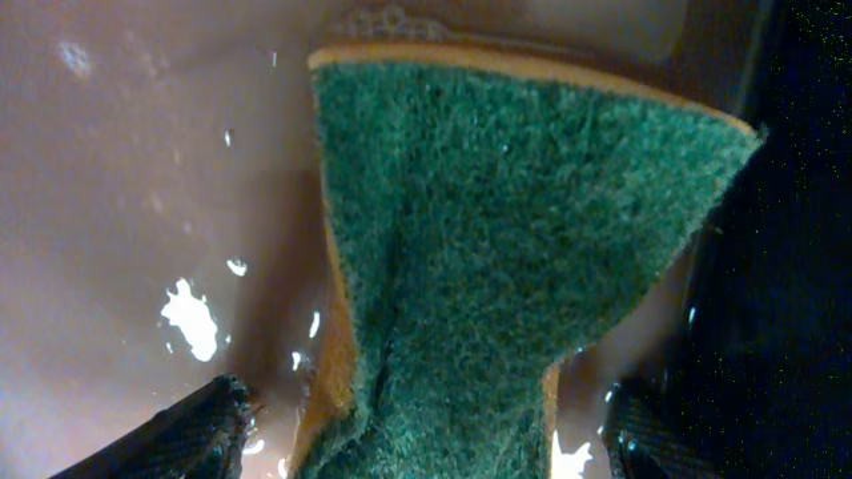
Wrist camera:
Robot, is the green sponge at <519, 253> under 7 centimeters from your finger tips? Yes
